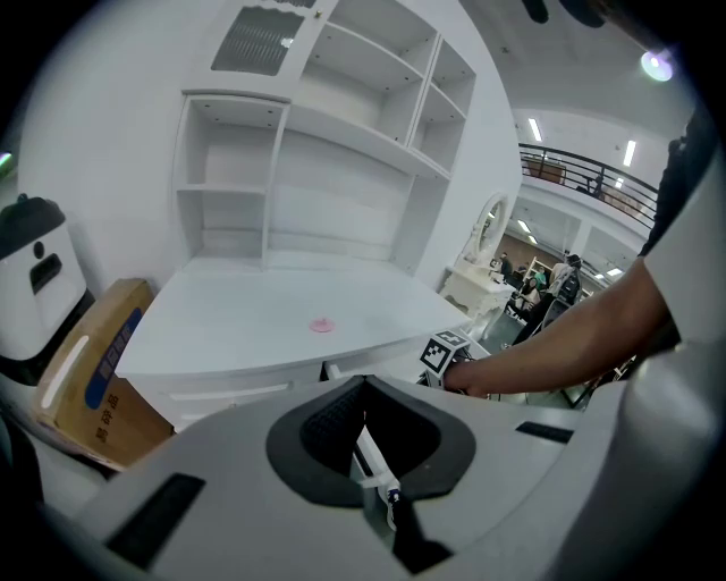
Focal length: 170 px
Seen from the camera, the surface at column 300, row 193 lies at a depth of 25.3 in.
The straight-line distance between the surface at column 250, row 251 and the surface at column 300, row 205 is 11.2 in.
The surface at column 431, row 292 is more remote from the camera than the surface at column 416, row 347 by 6.8 in.
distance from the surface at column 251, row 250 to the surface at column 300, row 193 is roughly 12.3 in
